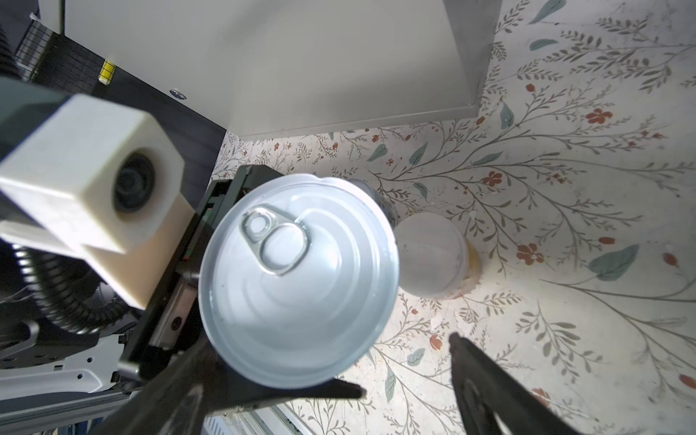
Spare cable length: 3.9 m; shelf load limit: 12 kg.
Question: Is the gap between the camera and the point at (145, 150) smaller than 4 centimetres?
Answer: no

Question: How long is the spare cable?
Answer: 3.9 m

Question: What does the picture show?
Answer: A robot gripper by a pull-tab can, with a white-topped container behind it on a surface patterned with flowers and leaves.

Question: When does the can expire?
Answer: Can't tell from the photo.

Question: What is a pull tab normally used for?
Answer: Opening a can.

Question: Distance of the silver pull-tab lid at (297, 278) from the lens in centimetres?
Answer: Looks like 9.3 centimetres.

